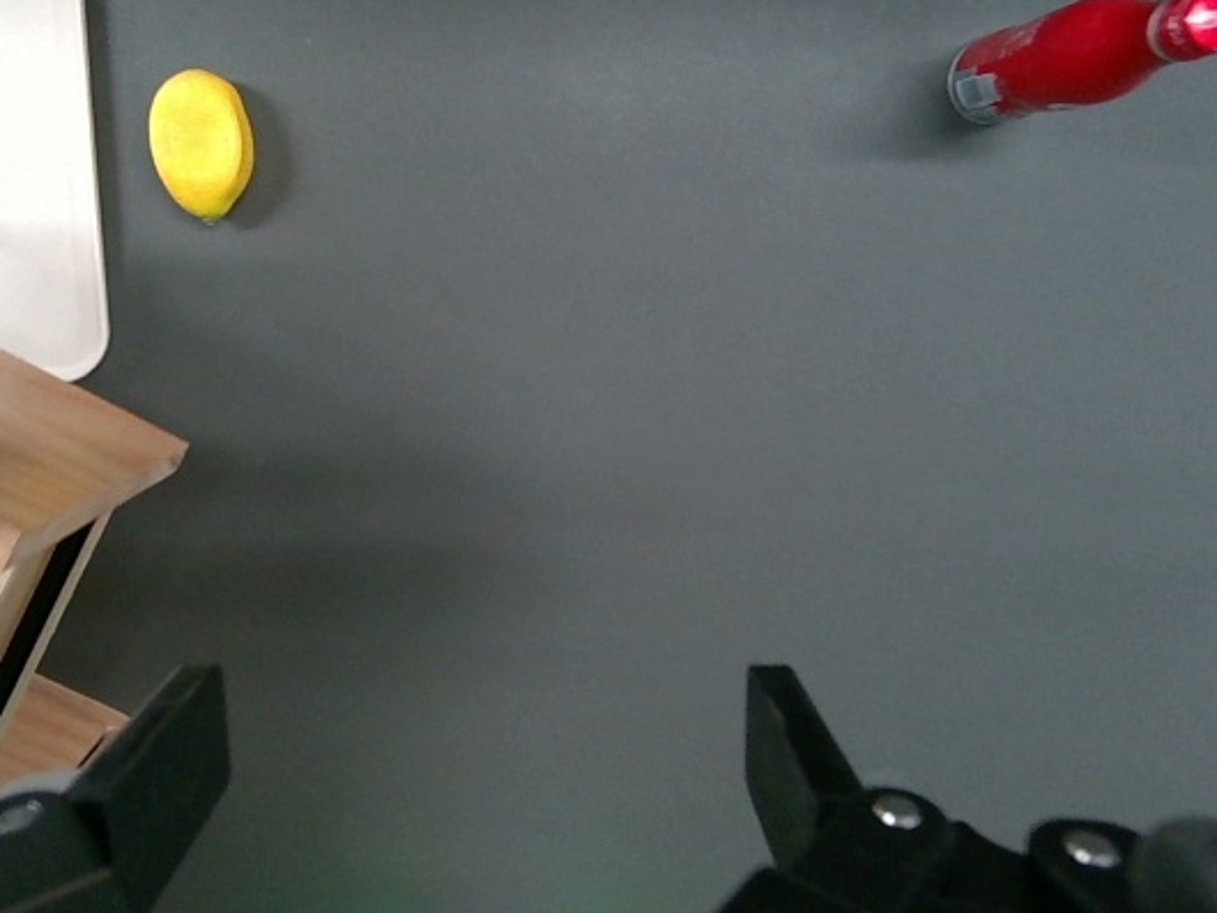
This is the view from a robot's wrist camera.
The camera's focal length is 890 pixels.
Q: What's the grasp width for the yellow lemon? A rough figure will do. Reply in plain English.
A: Maybe 6 centimetres.
Q: Looking at this photo, what's the depth of the yellow lemon? A rough figure will do. Reply in plain English.
A: The camera is 51 centimetres from the yellow lemon.
Q: How much does the yellow lemon measure along its longest side? A rough figure will do. Reply in plain English.
A: I make the yellow lemon about 8 centimetres.
